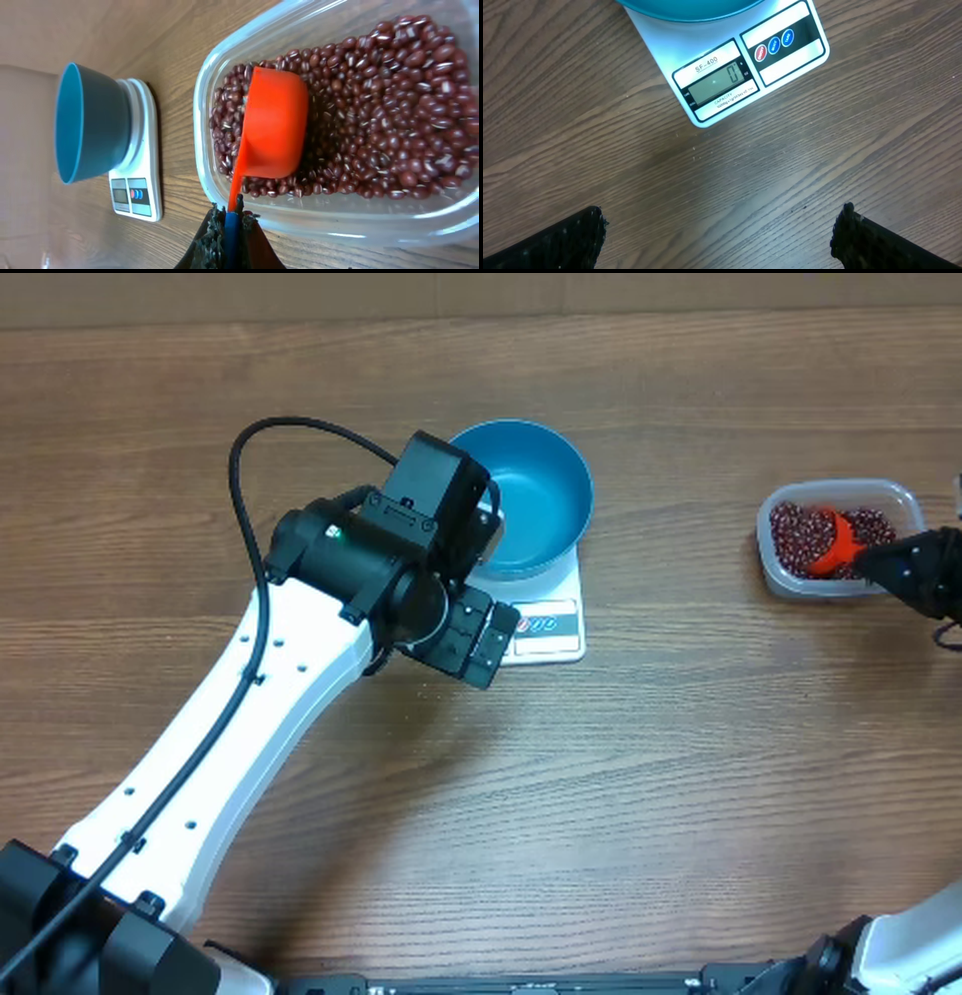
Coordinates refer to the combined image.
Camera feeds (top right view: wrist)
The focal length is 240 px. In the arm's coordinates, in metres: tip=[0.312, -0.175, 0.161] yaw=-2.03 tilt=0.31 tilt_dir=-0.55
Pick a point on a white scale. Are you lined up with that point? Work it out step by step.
White scale: at (745, 69)
Where the gripper would land: (717, 143)
Error right in the picture ≈ 0.026 m
Error up in the picture ≈ 0.076 m
Picture right, in the arm's axes = (cos(yaw), sin(yaw)) = (cos(-2.03), sin(-2.03)) = (-0.443, -0.896)
Picture up, in the arm's axes = (-sin(yaw), cos(yaw)) = (0.896, -0.443)
Move = error right × picture right + error up × picture up = 0.026 × (-0.443, -0.896) + 0.076 × (0.896, -0.443) = (0.057, -0.057) m
Target = tip + move = (0.312, -0.175) + (0.057, -0.057) = (0.369, -0.232) m
Length of the move = √(0.057² + (-0.057)²) = 0.081 m
Lined up (within 0.02 m)? 0.081 ≥ 0.02, so no
